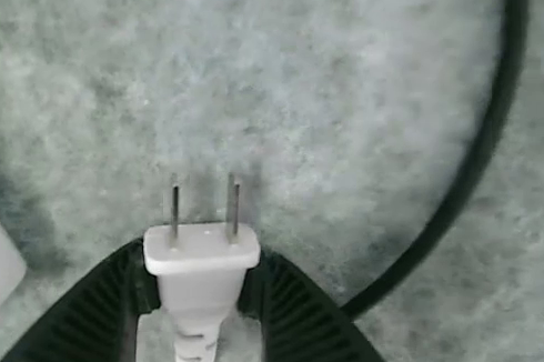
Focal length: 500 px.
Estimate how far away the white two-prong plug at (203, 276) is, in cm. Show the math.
True size: about 2.2 cm
Edge pixels: (158, 290), (257, 261)
Apparent size = sqrt((257 - 158)^2 + (290 - 261)^2) = 103 px
Distance = focal length * true size / apparent size = 500 * 2.2 / 103 = 10.7 cm
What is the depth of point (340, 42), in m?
0.10
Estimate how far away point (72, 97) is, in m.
0.10
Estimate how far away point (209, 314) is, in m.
0.11
